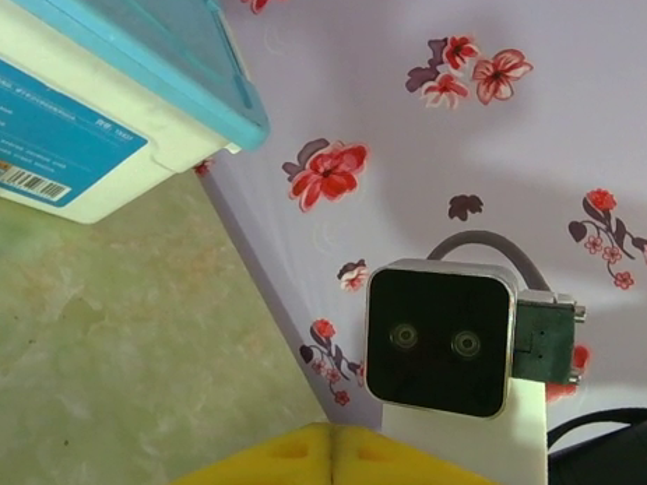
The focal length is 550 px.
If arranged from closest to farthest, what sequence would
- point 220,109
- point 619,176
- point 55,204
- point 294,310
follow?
point 220,109
point 55,204
point 619,176
point 294,310

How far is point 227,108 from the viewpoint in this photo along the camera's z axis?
1.248 feet

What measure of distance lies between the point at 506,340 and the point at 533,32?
594mm

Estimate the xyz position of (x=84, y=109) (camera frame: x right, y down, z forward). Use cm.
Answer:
(-15.7, -8.7, 36.0)

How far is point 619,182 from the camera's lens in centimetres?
61.9

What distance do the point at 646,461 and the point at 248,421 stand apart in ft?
1.260

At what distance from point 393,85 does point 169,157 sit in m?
0.367

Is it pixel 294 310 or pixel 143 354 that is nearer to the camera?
pixel 143 354

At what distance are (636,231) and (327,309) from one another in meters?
0.383

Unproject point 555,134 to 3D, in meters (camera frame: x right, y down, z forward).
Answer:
(0.271, -0.126, 0.639)

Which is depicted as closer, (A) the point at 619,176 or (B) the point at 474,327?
(B) the point at 474,327

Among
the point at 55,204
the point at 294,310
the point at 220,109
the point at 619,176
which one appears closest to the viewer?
the point at 220,109

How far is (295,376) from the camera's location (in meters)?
0.649

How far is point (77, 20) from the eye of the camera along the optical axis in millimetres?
285

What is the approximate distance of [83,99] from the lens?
0.352 meters

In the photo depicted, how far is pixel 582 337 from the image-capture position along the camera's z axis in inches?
25.28

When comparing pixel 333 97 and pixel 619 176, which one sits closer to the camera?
pixel 619 176

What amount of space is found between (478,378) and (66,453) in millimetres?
299

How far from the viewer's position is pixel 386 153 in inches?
27.71

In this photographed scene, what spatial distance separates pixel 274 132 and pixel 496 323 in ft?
2.075

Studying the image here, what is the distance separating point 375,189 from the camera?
711 millimetres

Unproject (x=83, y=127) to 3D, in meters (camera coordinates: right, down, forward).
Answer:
(-0.163, -0.078, 0.373)

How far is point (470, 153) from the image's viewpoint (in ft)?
2.201
